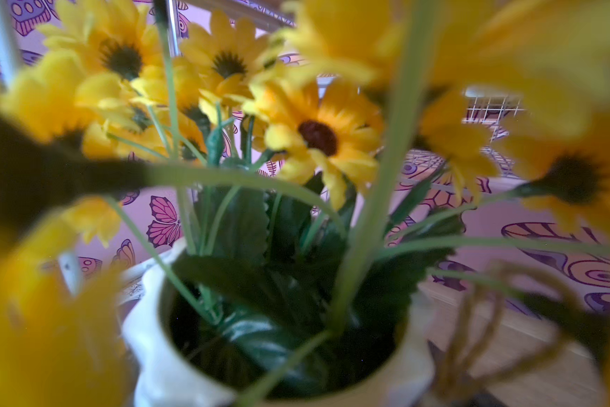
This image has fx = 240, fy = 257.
gripper lateral delta to the white ribbed sunflower pot located at 396,388 ... Right: 4 centimetres
